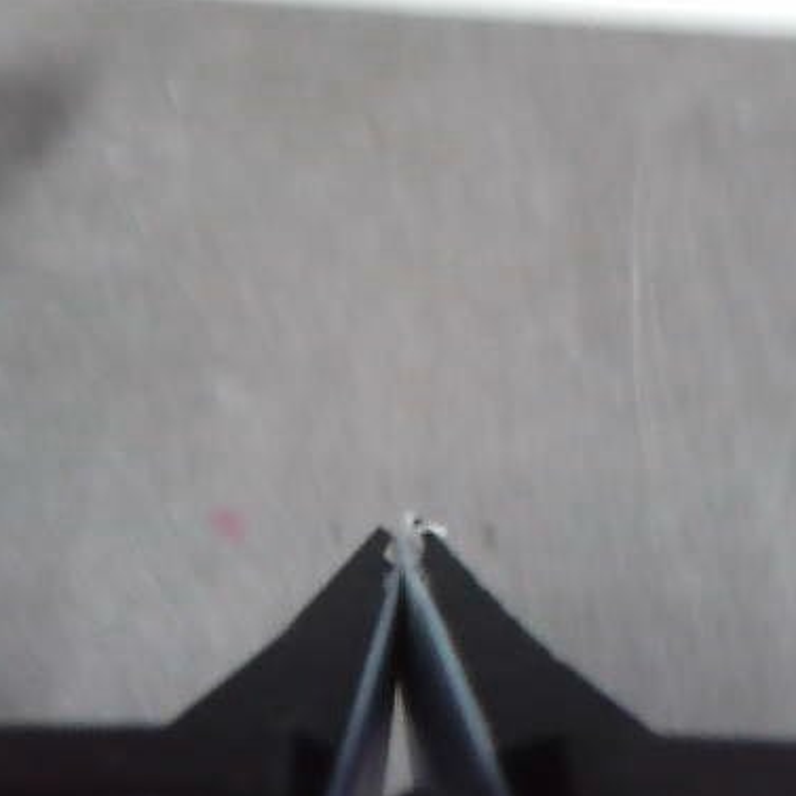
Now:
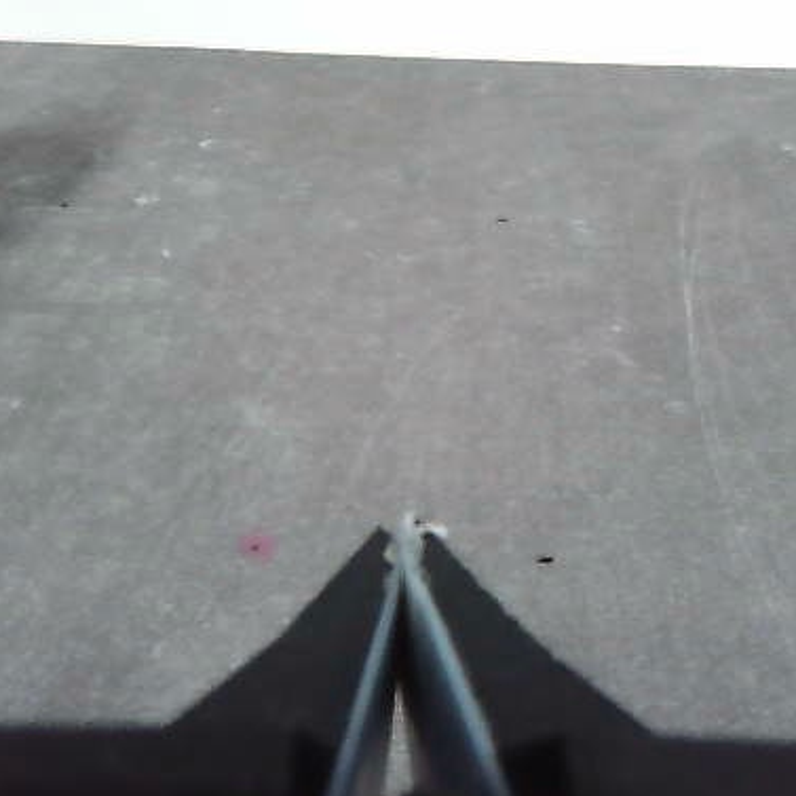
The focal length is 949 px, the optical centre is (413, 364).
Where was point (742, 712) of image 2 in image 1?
[650, 675]
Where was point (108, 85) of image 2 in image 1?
[77, 28]
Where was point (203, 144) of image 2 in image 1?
[174, 98]
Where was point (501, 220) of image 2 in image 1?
[465, 186]
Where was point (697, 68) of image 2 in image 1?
[664, 23]
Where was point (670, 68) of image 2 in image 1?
[637, 22]
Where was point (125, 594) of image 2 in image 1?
[106, 563]
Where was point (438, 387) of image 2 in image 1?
[396, 363]
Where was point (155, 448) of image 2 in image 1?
[131, 421]
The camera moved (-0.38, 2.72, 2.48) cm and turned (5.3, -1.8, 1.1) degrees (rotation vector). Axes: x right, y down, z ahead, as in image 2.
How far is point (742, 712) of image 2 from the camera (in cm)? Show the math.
Same point in image 1: (650, 675)
Lens distortion: small
Without the rotation = (650, 675) rotated by (-5.3, 1.8, -1.1) degrees = (698, 774)
Parallax in y = 774 - 712 = 62 px
Pixels from centre = 774 - 364 = 410 px
Depth = (focal length · move down - pixels from centre · move ahead) / parallax = (949 · 2.72 - 410 · 2.48) / 62 = (2581.28 - 1016.8) / 62 = 1564.48 / 62 = 25.2 cm
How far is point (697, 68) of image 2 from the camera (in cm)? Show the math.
Same point in image 1: (664, 23)
Lens distortion: small
Without the rotation = (664, 23) rotated by (-5.3, 1.8, -1.1) degrees = (683, 112)
Parallax in y = 112 - 68 = 44 px
Pixels from centre = 112 - 364 = -252 px
Depth = (focal length · move down - pixels from centre · move ahead) / parallax = (949 · 2.72 - (-252) · 2.48) / 44 = (2581.28 - (-624.96)) / 44 = 3206.24 / 44 = 72.9 cm
